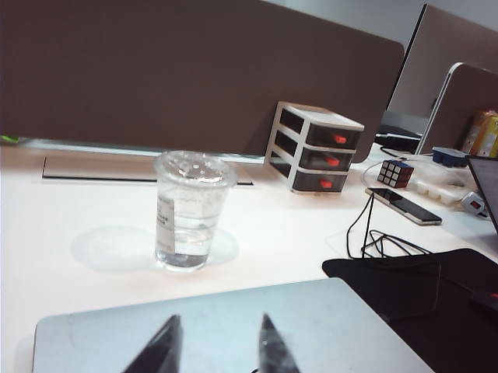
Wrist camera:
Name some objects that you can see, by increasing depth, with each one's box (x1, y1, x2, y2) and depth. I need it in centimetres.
1. silver laptop: [33, 278, 432, 373]; 35.3 cm
2. clear plastic cup: [154, 151, 237, 272]; 36.1 cm
3. black mouse pad: [322, 249, 498, 373]; 46.1 cm
4. black cable: [369, 229, 432, 257]; 63.2 cm
5. small drawer organizer: [265, 102, 363, 192]; 70.3 cm
6. brown desk divider: [0, 0, 403, 162]; 70.9 cm
7. smartphone: [365, 188, 442, 225]; 78.5 cm
8. rubik's cube: [377, 160, 414, 188]; 92.6 cm

